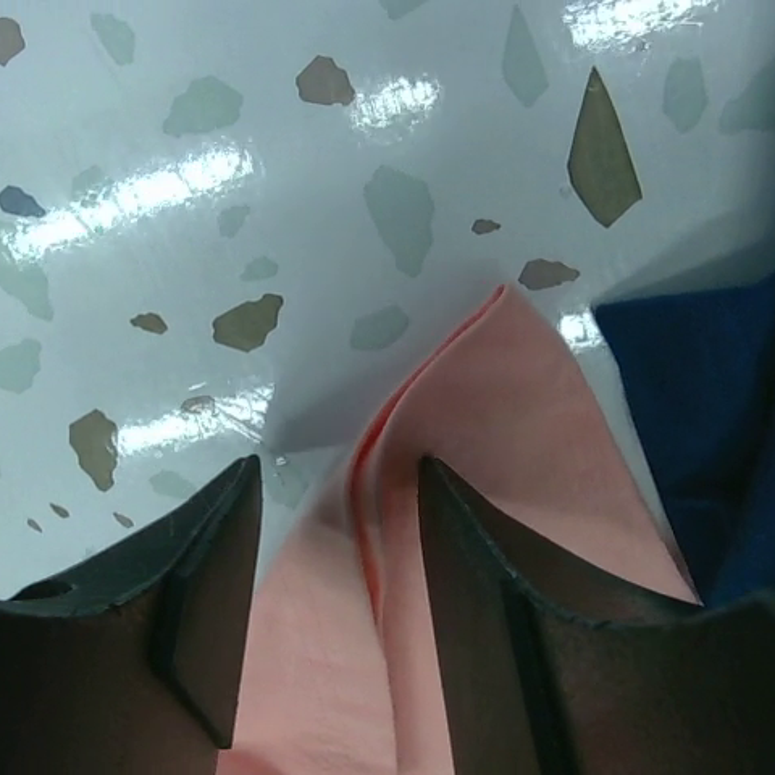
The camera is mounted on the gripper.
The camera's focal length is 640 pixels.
Query: Stitching this image onto the right end of a panorama, would the navy cloth at pixel (x=735, y=375) sit nearer the stitch line than the far edge?
Result: No.
Query: A person stands in front of the camera, facing it. Which of their hands, left or right, is farther from the navy cloth at pixel (x=735, y=375)?
Result: Right.
